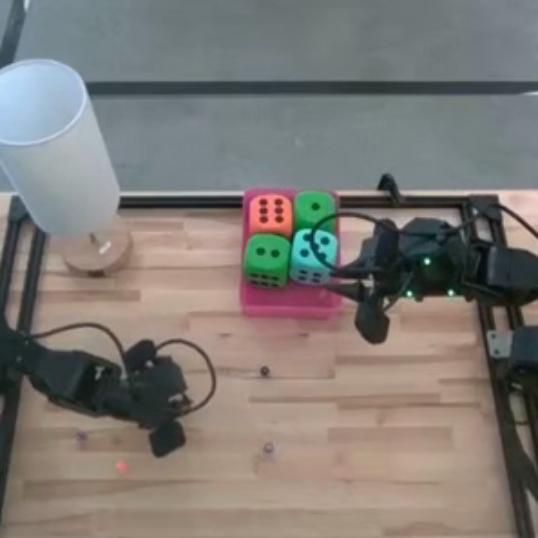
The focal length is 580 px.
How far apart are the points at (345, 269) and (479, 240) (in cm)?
20.5
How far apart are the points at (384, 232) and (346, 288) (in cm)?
10.2
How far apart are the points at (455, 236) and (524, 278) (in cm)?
10.6
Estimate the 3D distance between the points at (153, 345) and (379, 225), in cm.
41.6
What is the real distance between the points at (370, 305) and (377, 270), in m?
0.06
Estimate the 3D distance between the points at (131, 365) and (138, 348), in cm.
3.1
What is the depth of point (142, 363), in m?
0.95
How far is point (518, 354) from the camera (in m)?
0.91
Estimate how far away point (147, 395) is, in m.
0.81
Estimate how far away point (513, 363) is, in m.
0.92
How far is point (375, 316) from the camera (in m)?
0.81
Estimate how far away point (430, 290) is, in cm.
80.1
